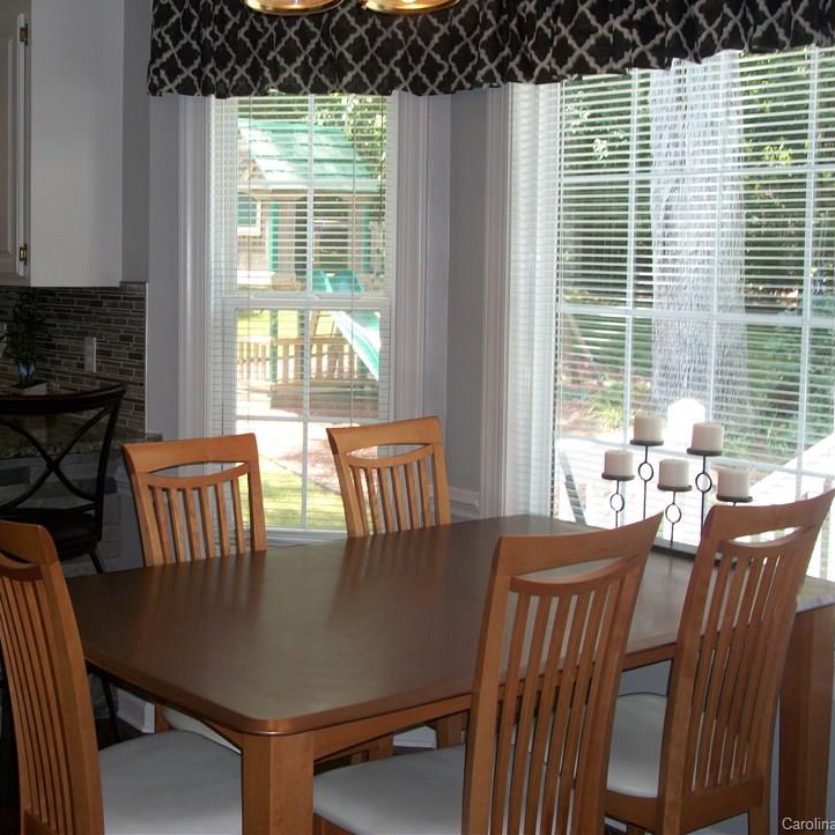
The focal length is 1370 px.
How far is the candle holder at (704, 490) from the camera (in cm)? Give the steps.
Edges: (721, 447), (699, 533)
True size ≈ 21.1 cm
Apparent size = √((721 − 699)² + (533 − 447)²) = 89 px
Depth = focal length × true size ÷ apparent size = 1370 × 21.1 ÷ 89 = 324.8 cm
